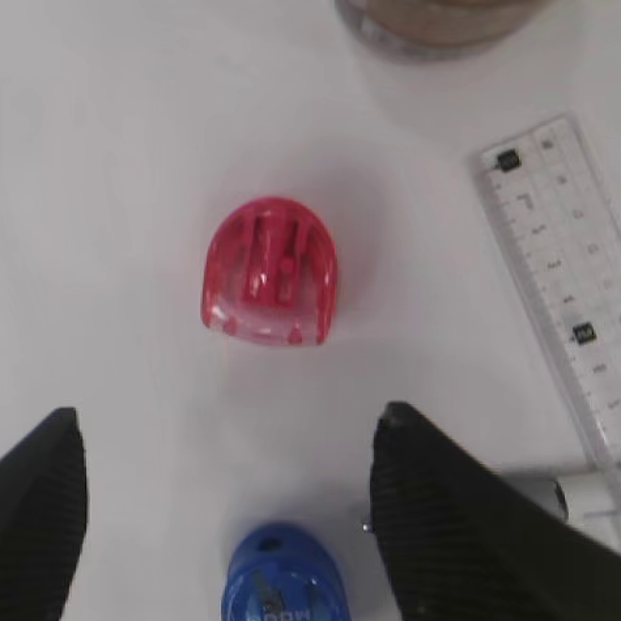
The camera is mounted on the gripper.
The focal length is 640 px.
jaw alignment to the red pencil sharpener (millimetres; positive means right and down):
(+14, -8)
wrist-cam end effector alignment to the ruler (millimetres; use signs: + is right and down):
(+97, -4)
the ruler distance along gripper axis (millimetres):
60
remaining stroke from the gripper tips to the red pencil sharpener (millimetres):
60
